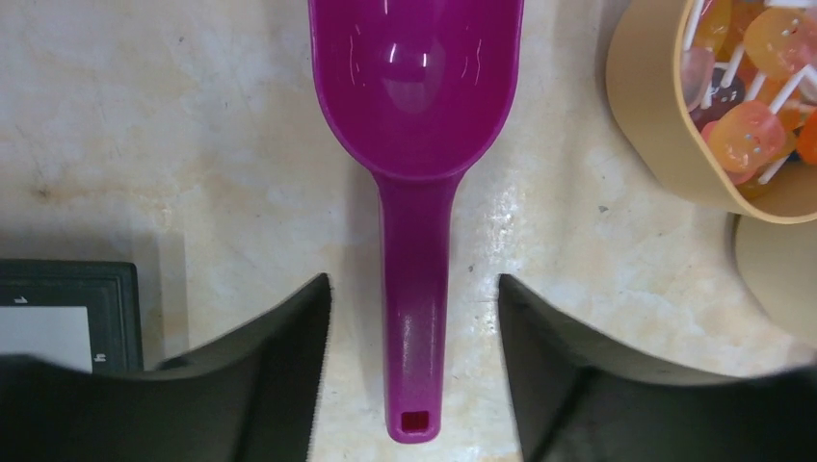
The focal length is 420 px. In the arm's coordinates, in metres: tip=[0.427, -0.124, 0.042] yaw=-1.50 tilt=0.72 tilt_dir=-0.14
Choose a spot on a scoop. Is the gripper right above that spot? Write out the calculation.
Scoop: at (415, 58)
Where the gripper would land: (415, 285)
Offset right in the picture: about -0.004 m
Offset up in the picture: about 0.072 m
Picture right, in the arm's axes = (cos(yaw), sin(yaw)) = (cos(-1.50), sin(-1.50)) = (0.071, -0.997)
Picture up, in the arm's axes = (-sin(yaw), cos(yaw)) = (0.997, 0.071)
Move = offset right * picture right + offset up * picture up = -0.004 * (0.071, -0.997) + 0.072 * (0.997, 0.071) = (0.071, 0.009) m
Goal = tip + move = (0.427, -0.124) + (0.071, 0.009) = (0.498, -0.115) m
Distance to move = sqrt(0.071^2 + 0.009^2) = 0.072 m
Lined up (within 0.02 m)? 0.072 >= 0.02, so no
